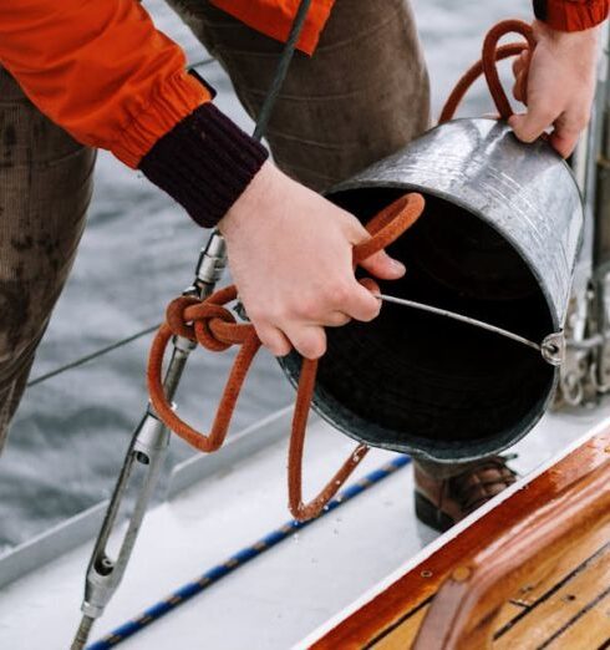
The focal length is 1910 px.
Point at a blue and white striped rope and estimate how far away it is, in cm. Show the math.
Location: (242, 558)
Opposite edges: (87, 648), (408, 458)
Size in the image = √((408 - 87)² + (648 - 458)²) = 373 px
Actual size ≈ 41.4 cm
Distance = focal length × actual size / size in the image = 1910 × 41.4 / 373 = 212.0 cm
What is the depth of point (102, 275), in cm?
307.9
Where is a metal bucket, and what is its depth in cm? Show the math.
Location: (466, 273)
Opposite edges: (408, 452), (508, 128)
Size in the image = √((508 - 408)² + (452 - 128)²) = 339 px
Actual size ≈ 32.7 cm
Distance = focal length × actual size / size in the image = 1910 × 32.7 / 339 = 184.2 cm
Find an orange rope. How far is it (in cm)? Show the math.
Location: (229, 330)
Opposite edges: (196, 446), (524, 24)
Size in the image = √((524 - 196)² + (446 - 24)²) = 534 px
Actual size ≈ 46.5 cm
Distance = focal length × actual size / size in the image = 1910 × 46.5 / 534 = 166.3 cm
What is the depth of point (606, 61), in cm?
237.3
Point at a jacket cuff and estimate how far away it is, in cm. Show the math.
Location: (204, 163)
Opposite edges: (156, 184), (255, 141)
Size in the image = √((255 - 156)² + (184 - 141)²) = 108 px
Actual size ≈ 8.9 cm
Distance = focal length × actual size / size in the image = 1910 × 8.9 / 108 = 157.4 cm
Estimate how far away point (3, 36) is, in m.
1.54
